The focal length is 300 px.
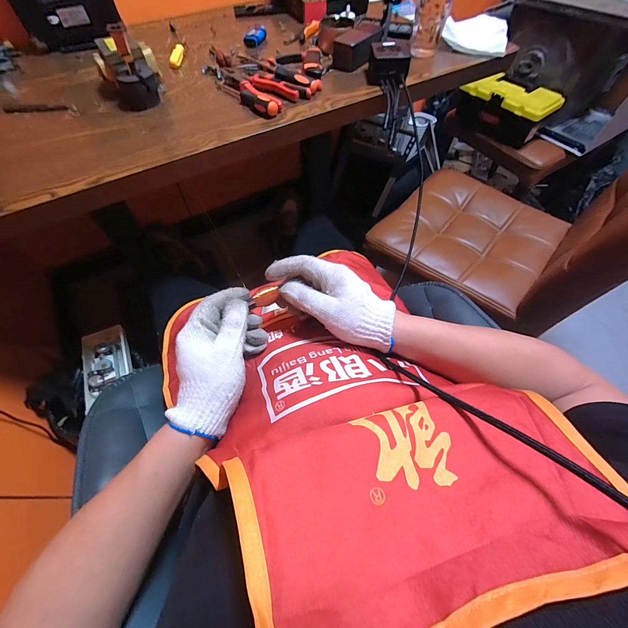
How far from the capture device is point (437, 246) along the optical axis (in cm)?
82.3

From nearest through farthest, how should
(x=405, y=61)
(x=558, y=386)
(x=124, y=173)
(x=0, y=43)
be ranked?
(x=558, y=386) < (x=124, y=173) < (x=405, y=61) < (x=0, y=43)

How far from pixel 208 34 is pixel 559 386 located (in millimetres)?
1018

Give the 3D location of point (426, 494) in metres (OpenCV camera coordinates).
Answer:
(0.072, 0.115, 0.192)

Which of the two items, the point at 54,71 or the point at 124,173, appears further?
the point at 54,71

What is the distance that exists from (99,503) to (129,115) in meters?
0.631

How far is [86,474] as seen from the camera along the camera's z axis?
1.313ft

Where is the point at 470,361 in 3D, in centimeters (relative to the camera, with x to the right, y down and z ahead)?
(17.5, 5.3, 33.8)

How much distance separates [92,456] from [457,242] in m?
0.896

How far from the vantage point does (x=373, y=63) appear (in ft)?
2.077

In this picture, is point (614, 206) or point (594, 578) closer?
point (594, 578)

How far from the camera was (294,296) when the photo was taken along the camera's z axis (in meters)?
0.341

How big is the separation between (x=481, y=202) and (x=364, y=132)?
497 millimetres

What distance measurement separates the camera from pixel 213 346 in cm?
30.9

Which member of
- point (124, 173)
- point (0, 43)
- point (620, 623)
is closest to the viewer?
point (620, 623)

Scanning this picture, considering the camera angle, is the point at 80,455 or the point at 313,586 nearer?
the point at 313,586

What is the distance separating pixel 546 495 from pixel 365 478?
0.106 m

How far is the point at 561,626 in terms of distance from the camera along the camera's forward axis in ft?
0.447

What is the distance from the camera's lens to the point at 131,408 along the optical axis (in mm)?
490

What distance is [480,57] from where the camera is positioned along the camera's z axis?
688mm

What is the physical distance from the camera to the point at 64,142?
1.686 feet

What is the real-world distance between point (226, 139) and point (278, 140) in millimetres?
561

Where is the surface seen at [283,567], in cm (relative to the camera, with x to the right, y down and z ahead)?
(-1.6, 13.0, 15.5)
